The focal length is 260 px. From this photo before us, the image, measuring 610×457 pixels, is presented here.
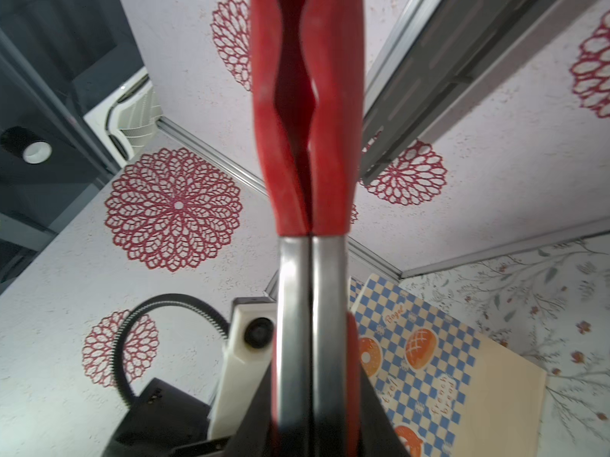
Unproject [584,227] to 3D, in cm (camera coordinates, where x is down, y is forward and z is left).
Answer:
(-0.1, 40.3, -46.5)

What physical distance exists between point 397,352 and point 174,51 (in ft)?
2.385

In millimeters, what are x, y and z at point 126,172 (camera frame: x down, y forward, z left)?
(-160, 796, 539)

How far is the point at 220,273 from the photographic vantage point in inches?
30.98

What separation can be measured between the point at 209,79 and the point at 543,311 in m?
0.785

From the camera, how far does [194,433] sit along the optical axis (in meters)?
0.212

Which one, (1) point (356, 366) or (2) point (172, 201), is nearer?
(1) point (356, 366)

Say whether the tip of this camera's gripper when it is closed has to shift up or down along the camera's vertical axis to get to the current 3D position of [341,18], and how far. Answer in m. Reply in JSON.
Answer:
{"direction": "up", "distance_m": 0.089}

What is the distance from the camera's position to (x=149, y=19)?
21.67 inches

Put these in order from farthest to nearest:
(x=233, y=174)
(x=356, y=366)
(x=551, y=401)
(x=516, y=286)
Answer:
(x=233, y=174)
(x=516, y=286)
(x=551, y=401)
(x=356, y=366)

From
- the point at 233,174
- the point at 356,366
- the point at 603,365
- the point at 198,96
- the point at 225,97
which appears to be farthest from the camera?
the point at 233,174

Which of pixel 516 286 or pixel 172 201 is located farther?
pixel 172 201

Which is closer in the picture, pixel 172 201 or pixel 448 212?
pixel 448 212

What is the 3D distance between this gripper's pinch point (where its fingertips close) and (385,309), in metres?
0.294

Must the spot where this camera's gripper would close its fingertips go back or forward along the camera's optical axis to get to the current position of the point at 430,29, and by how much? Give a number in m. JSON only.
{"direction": "forward", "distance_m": 0.192}

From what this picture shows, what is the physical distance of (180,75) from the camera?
645mm

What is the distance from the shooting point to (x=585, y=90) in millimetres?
293

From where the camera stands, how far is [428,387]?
33.9cm

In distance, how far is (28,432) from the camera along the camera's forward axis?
59.5 centimetres

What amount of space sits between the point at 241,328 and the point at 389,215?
58.8 centimetres

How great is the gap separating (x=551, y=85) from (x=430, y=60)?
0.165 meters

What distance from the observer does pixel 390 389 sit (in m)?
0.336

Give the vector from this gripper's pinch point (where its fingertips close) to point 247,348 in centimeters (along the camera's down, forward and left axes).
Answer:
(2.6, 7.8, 4.1)

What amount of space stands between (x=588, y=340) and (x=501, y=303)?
14.4 cm

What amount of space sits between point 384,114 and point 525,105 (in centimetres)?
18.9

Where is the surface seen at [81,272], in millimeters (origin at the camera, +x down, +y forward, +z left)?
(108, 699, 584)

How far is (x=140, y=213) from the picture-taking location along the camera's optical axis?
775 millimetres
